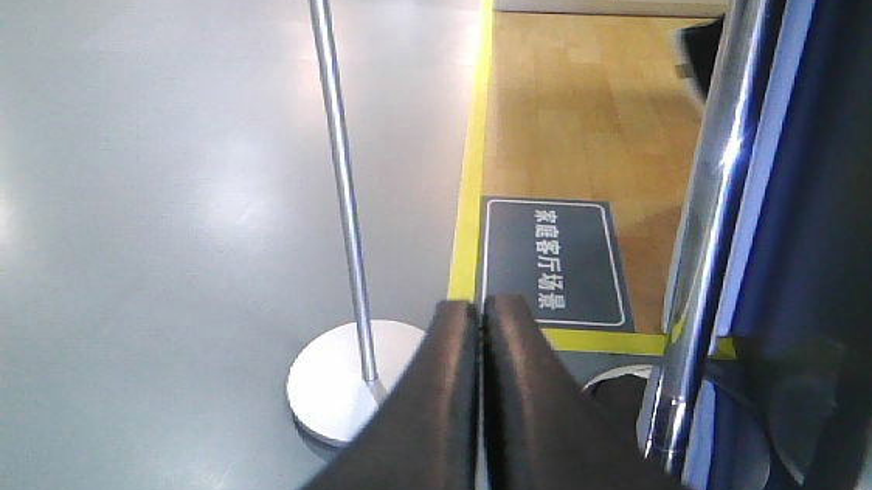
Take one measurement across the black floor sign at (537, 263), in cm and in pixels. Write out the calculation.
Actual span ≈ 28.8 cm
Edges: (484, 261), (622, 267)
Apparent span = √((622 − 484)² + (267 − 261)²) = 138 px
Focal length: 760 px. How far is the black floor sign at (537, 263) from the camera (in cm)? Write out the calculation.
Distance from the camera = focal length × actual span ÷ apparent span = 760 × 28.8 ÷ 138 = 158.6 cm
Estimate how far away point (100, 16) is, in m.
2.901
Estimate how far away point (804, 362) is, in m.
1.071
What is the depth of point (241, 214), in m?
1.754
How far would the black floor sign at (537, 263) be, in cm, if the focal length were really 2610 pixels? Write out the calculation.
Distance from the camera = focal length × actual span ÷ apparent span = 2610 × 28.8 ÷ 138 = 544.7 cm
